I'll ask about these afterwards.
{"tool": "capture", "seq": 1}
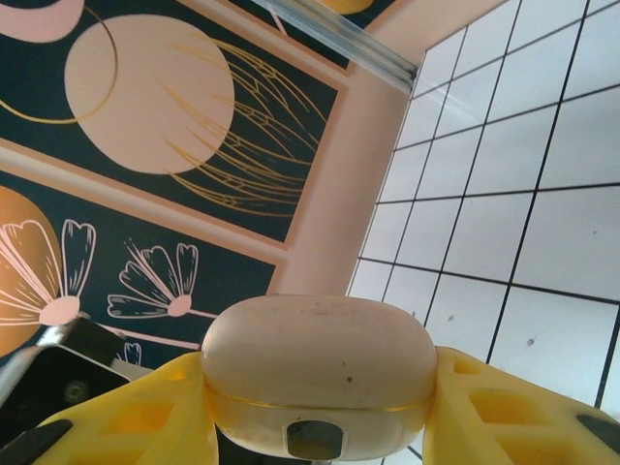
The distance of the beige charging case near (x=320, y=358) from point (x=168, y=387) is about 3.0 centimetres.
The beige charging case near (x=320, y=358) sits 7.5 centimetres from the camera.
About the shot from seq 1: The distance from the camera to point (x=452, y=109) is 56.5 centimetres.
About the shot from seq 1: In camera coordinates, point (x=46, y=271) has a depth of 56.1 centimetres.
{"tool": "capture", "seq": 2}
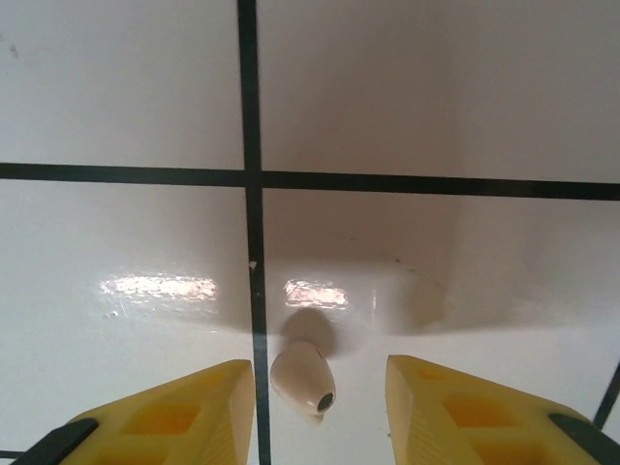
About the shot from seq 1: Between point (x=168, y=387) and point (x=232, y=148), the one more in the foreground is point (x=168, y=387).
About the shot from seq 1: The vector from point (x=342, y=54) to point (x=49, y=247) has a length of 59.8 centimetres.
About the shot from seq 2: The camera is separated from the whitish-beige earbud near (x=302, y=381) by 9.6 centimetres.
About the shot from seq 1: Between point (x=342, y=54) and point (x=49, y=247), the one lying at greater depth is point (x=342, y=54).
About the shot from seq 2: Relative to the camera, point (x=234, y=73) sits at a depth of 7.7 centimetres.
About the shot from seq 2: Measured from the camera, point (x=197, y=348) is 10.7 centimetres away.
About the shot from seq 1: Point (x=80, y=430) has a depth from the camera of 6.1 centimetres.
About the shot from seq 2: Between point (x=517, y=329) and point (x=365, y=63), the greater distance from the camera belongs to point (x=517, y=329).
